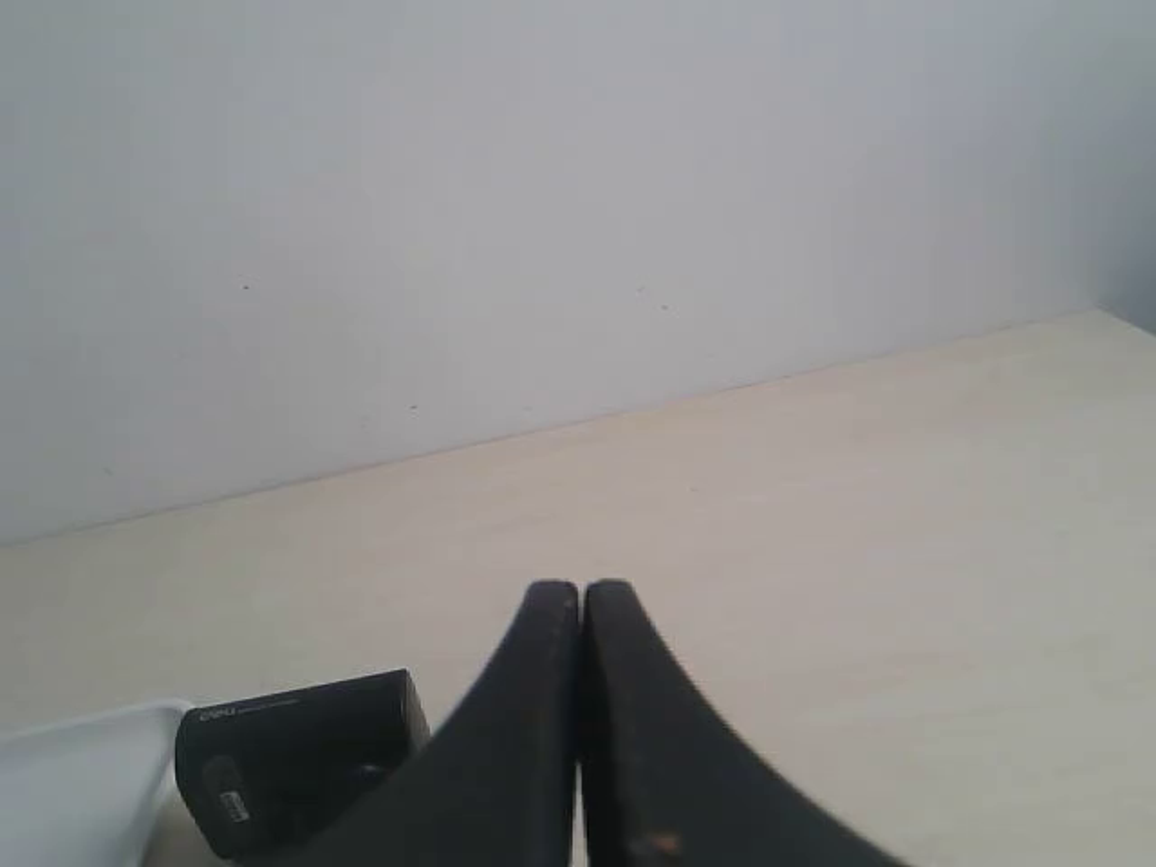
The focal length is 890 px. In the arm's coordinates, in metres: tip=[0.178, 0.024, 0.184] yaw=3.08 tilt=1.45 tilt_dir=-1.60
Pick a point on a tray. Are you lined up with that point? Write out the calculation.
Tray: at (82, 786)
Where the gripper would land if lowered straight down: below the image
Gap right in the image: about -0.300 m
Gap up in the image: about 0.216 m
Image right, in the arm's axes = (cos(yaw), sin(yaw)) = (cos(3.08), sin(3.08)) = (-0.998, 0.062)
Image up, in the arm's axes = (-sin(yaw), cos(yaw)) = (-0.062, -0.998)
Move = gap right * image right + gap up * image up = -0.300 * (-0.998, 0.062) + 0.216 * (-0.062, -0.998) = (0.286, -0.234) m
Target = tip + move = (0.178, 0.024) + (0.286, -0.234) = (0.464, -0.210) m
Length of the move = sqrt(0.286^2 + (-0.234)^2) = 0.370 m
Lined up (within 0.02 m)? 0.370 >= 0.02, so no
